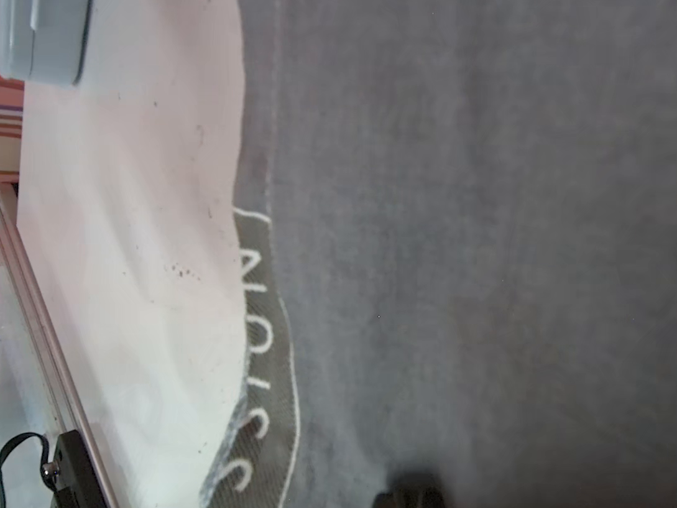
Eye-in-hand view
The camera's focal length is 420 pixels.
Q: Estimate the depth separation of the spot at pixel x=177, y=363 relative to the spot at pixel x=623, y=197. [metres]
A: Roughly 0.14 m
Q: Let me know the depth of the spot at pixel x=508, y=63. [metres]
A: Roughly 0.06 m
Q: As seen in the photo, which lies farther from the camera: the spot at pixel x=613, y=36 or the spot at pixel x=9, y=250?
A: The spot at pixel x=9, y=250
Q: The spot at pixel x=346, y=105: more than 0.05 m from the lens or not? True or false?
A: True
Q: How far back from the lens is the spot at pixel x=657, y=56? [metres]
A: Roughly 0.05 m
